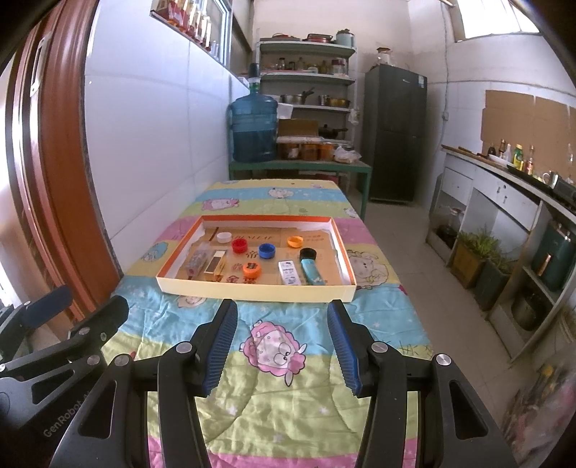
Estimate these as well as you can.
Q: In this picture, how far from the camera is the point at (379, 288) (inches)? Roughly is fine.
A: 13 inches
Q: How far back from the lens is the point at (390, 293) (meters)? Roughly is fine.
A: 0.33 meters
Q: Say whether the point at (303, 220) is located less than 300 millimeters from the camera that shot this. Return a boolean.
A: false
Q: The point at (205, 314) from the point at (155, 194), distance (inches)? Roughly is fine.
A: 14 inches
